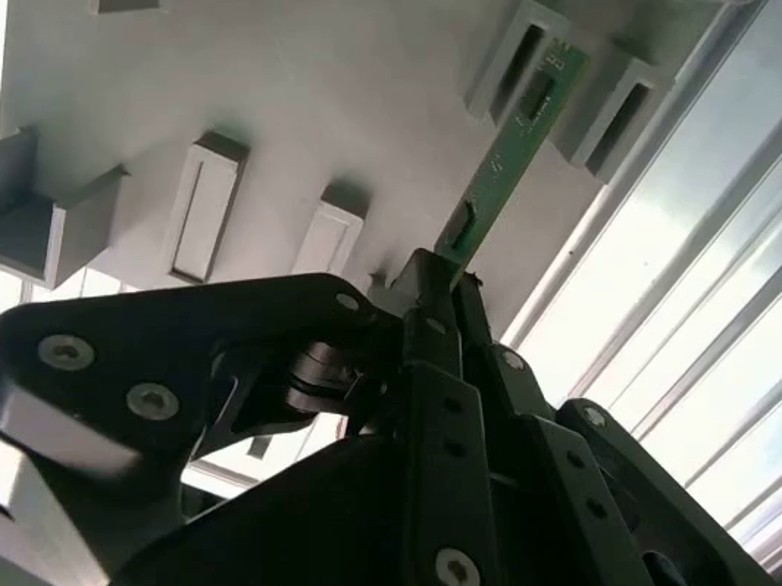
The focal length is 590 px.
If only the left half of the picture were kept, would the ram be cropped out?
yes
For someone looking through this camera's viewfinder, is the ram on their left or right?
right
